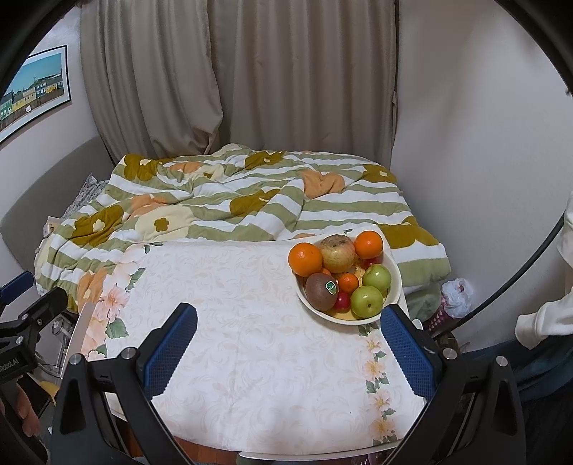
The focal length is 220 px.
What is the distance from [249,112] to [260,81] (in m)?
0.223

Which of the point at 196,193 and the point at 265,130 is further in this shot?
the point at 265,130

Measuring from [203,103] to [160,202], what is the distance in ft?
2.220

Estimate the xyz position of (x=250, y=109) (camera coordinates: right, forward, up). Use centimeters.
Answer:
(-23.4, 120.8, 86.8)

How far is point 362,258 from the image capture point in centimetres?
39.3

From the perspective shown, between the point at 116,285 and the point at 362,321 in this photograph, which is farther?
the point at 116,285

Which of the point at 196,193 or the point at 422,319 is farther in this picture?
the point at 196,193

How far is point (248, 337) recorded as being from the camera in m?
0.331

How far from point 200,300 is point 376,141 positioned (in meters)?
1.473

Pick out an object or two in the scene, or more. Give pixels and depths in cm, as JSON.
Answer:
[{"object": "russet apple", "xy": [336, 253], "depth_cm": 37.1}, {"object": "small mandarin", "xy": [348, 282], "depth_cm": 35.7}, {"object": "table", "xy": [250, 357], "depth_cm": 30.6}, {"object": "kiwi", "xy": [321, 291], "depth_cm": 32.3}]

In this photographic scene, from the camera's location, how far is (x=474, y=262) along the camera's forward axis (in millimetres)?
601

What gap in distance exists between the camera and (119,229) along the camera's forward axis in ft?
2.664

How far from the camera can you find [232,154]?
3.997 ft

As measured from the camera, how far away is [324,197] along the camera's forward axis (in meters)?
0.942

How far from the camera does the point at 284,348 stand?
12.48 inches

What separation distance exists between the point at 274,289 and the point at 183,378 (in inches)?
8.96

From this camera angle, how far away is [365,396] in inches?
9.89

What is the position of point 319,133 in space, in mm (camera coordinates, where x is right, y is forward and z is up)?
(222, 1336, 748)
